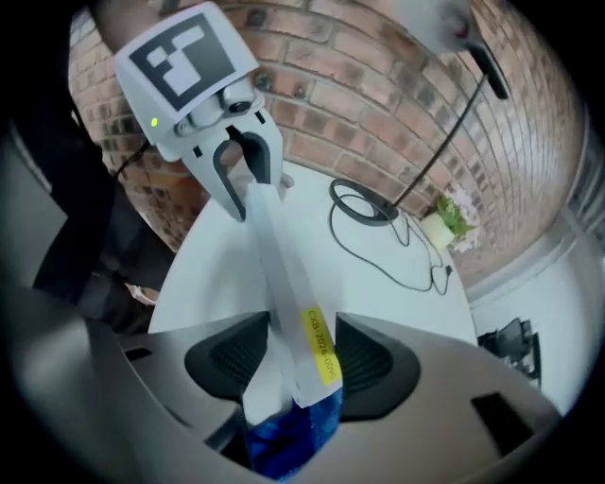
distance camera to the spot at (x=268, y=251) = 11.8 centimetres
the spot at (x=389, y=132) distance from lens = 24.9 centimetres
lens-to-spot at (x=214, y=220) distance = 16.0 centimetres
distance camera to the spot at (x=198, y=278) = 11.9 centimetres
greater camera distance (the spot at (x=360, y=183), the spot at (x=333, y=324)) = the spot at (x=360, y=183)
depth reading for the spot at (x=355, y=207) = 30.1 centimetres
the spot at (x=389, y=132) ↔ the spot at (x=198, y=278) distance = 43.5 centimetres
